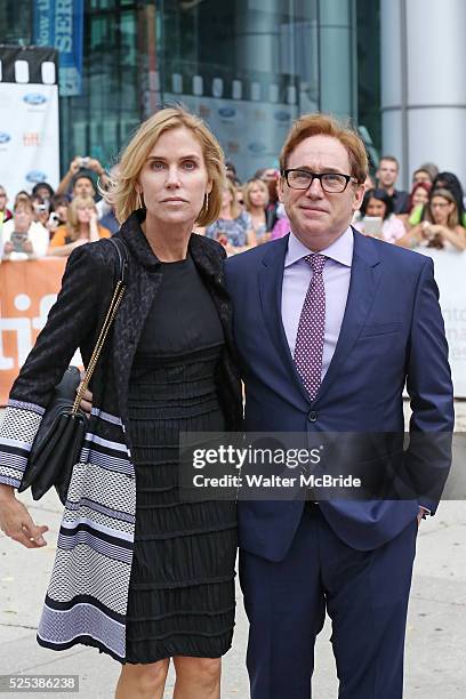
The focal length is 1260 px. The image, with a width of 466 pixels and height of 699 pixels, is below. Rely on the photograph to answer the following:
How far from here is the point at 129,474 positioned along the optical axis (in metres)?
3.50

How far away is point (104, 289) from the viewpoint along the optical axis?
346cm

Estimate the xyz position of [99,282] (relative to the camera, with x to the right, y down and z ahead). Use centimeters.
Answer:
(-37, -18, 346)

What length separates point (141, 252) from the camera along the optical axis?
3541 mm

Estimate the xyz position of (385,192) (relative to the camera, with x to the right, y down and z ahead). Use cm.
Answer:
(157, -162, 1295)

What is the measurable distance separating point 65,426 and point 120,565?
1.39 ft

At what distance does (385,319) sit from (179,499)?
0.77 m

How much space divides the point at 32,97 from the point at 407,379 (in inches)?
439

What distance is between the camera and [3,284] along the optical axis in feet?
34.9

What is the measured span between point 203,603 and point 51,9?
17.2 m

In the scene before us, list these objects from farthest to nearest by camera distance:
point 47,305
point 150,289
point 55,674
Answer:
point 47,305 > point 55,674 > point 150,289

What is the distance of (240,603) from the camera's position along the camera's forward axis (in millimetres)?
5930

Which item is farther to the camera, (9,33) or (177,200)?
(9,33)

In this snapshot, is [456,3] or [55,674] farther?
[456,3]

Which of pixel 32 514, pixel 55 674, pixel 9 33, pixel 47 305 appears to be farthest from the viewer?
pixel 9 33

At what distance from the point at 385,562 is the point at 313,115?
4.14 feet

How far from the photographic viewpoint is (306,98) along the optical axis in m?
22.9

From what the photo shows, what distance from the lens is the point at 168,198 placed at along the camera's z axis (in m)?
3.52

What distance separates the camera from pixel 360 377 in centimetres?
343

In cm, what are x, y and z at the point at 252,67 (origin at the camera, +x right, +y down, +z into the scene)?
(36, -508, 2272)

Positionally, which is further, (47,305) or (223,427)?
(47,305)

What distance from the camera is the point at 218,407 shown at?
12.0 ft

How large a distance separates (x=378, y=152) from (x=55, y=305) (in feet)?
62.4
